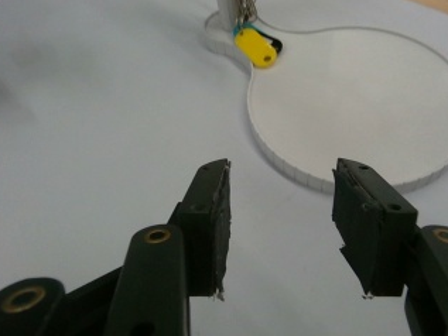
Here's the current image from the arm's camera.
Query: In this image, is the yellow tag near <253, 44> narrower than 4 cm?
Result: yep
